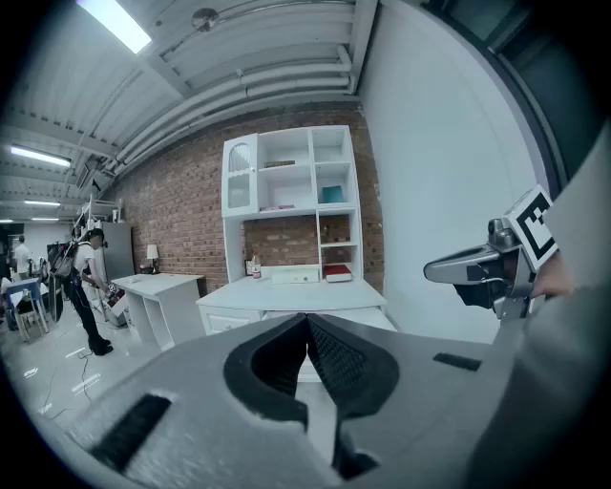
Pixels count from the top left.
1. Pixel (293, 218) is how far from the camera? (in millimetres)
Pixel (293, 218) sits about 1285 millimetres away.
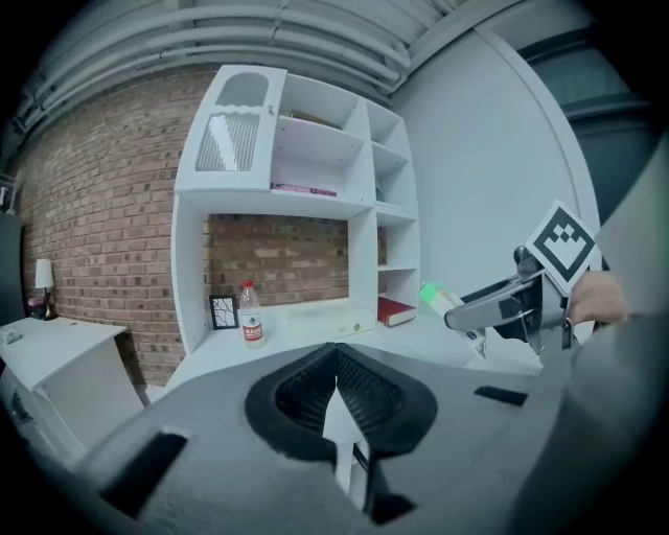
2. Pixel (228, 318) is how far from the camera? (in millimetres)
Pixel (228, 318) sits about 597 millimetres away.
